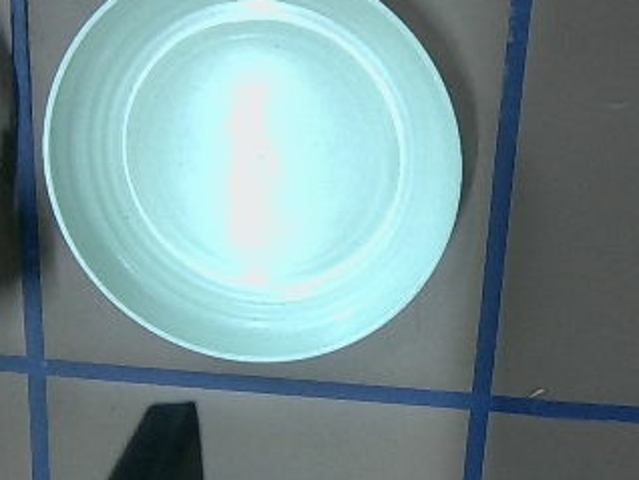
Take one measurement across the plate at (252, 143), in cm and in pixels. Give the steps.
Actual size: about 19.6 cm
Opposite edges: (43, 156), (461, 156)
Size in the image = 461 - 43 = 418 px
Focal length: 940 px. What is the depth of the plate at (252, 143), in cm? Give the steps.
Distance = focal length * actual size / size in the image = 940 * 19.6 / 418 = 44.1 cm
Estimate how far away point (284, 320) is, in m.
0.469
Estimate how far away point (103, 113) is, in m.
0.445
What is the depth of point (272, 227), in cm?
46.4
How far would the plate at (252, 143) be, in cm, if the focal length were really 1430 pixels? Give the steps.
Distance = focal length * actual size / size in the image = 1430 * 19.6 / 418 = 67.1 cm
